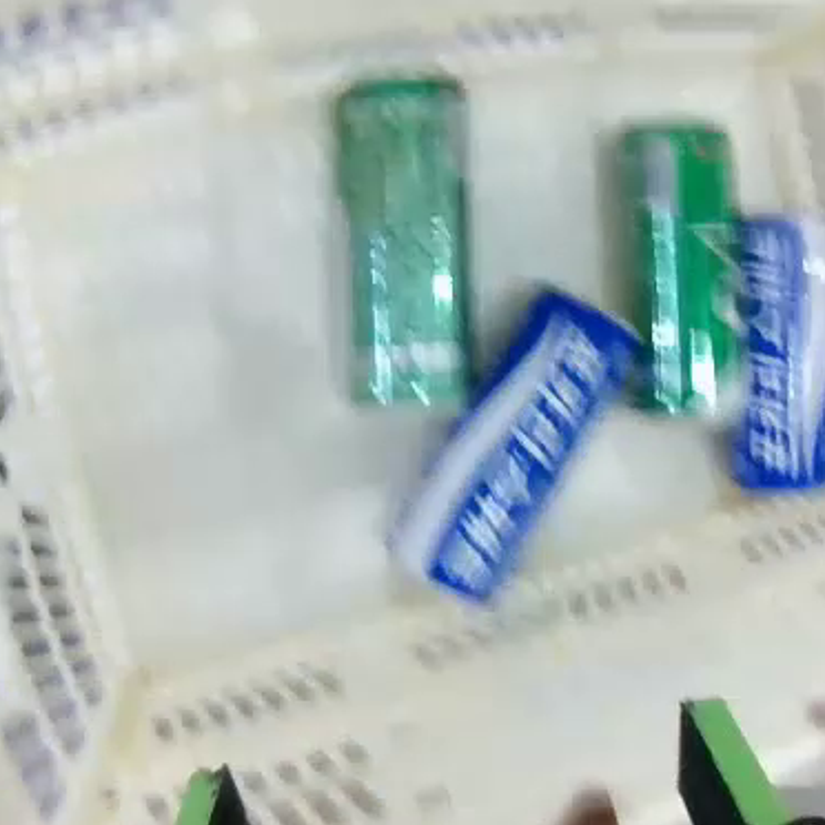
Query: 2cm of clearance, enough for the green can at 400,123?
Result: No
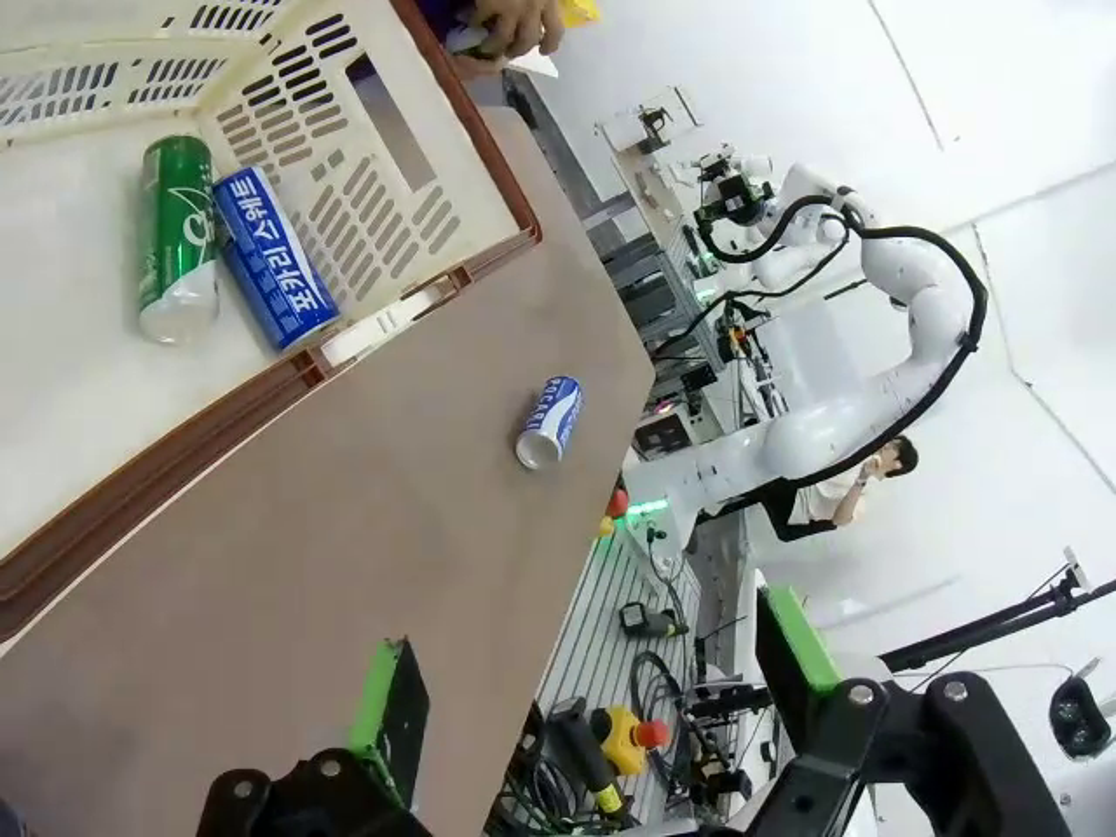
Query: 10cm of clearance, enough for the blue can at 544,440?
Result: Yes
